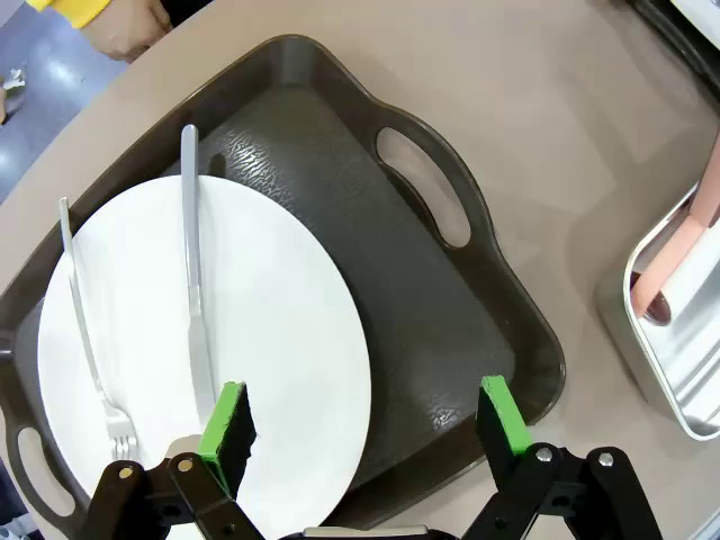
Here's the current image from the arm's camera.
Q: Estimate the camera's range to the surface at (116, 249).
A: That's 24.6 cm.
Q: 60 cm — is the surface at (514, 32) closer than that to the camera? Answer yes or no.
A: Yes
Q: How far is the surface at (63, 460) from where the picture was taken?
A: It's about 25.4 cm away.
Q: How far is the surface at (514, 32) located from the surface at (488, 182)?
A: Roughly 12.9 cm.
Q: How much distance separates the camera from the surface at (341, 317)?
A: Depth: 21.9 cm.
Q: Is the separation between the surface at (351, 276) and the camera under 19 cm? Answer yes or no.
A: No
